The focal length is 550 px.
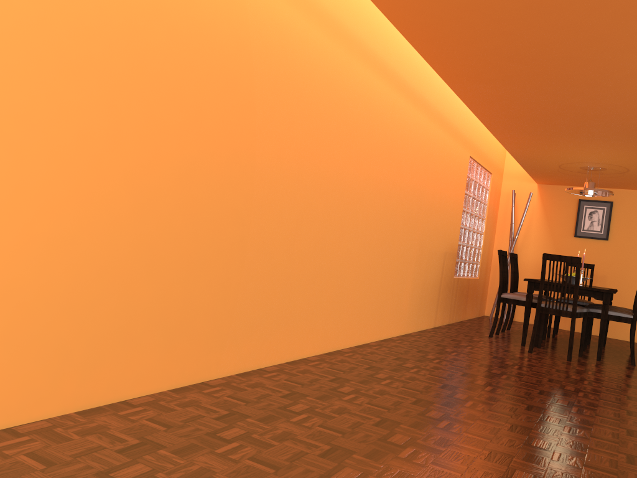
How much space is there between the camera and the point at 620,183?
237 inches

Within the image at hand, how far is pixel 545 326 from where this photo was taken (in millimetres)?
5288

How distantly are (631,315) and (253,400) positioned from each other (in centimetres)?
361

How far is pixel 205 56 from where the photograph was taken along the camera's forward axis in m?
2.14

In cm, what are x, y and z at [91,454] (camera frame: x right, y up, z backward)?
(-62, -59, -151)

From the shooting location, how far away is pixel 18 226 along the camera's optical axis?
156cm

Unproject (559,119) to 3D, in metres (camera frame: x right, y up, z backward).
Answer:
(1.67, 0.83, -3.82)

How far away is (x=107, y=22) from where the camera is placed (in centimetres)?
174

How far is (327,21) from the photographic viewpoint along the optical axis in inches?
114

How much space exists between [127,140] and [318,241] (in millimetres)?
1411

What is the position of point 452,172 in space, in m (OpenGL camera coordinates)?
(1.24, 0.61, -5.12)

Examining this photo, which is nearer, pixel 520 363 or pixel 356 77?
pixel 356 77

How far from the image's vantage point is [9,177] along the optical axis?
153 centimetres

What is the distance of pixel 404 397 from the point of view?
2.53 metres

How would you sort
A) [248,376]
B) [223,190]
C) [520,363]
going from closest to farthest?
[223,190] < [248,376] < [520,363]

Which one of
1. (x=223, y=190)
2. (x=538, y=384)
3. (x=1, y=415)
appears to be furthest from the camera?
(x=538, y=384)

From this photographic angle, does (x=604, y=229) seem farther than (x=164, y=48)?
Yes

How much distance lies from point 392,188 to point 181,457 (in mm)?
2708

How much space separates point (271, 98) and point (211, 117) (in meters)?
0.43

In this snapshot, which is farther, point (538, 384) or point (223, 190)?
point (538, 384)

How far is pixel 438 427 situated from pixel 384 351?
1.46 metres

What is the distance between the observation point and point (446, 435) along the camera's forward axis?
2.07 metres

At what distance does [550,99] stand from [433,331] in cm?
228
